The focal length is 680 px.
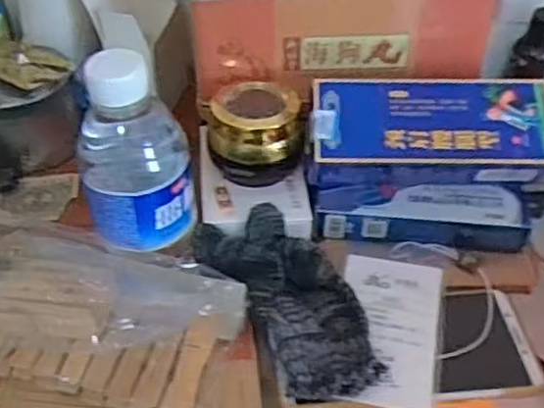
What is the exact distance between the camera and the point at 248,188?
0.467 meters

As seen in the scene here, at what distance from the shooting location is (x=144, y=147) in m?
0.368

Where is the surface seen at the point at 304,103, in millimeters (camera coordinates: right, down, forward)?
(22, -67, 458)

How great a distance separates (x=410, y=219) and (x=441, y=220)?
0.020 m

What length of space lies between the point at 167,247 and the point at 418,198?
0.565 ft

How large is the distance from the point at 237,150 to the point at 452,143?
13.8 cm

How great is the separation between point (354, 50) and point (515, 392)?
242mm

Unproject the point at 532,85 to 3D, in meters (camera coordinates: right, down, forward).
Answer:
(0.169, -0.077, 0.453)

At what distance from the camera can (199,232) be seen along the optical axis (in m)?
0.418

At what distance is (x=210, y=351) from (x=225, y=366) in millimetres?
13

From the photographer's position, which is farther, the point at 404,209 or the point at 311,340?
the point at 404,209

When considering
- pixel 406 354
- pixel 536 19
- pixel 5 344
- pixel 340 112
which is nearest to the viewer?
pixel 5 344

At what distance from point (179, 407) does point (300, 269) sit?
13.1cm

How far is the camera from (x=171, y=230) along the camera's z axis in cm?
39.7

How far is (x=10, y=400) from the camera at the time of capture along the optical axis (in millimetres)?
364

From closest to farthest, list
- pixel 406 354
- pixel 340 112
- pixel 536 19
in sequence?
pixel 406 354
pixel 340 112
pixel 536 19

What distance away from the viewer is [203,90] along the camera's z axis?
48.2 centimetres

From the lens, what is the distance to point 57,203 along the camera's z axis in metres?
0.496

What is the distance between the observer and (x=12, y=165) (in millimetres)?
504

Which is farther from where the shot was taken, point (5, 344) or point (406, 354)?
point (406, 354)

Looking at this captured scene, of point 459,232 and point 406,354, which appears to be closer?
point 406,354

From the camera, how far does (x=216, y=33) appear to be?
0.460 metres

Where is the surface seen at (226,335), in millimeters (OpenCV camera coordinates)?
(-26, 75, 387)
